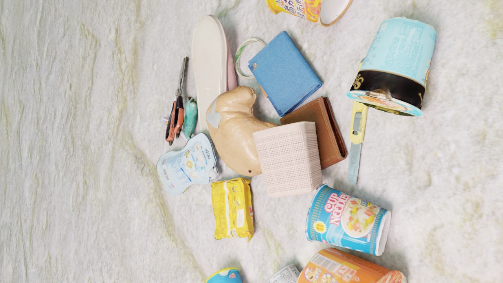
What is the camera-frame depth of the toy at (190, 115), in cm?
84.8
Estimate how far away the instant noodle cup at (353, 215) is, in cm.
56.6
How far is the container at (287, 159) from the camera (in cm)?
59.9
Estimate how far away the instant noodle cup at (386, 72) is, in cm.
52.7
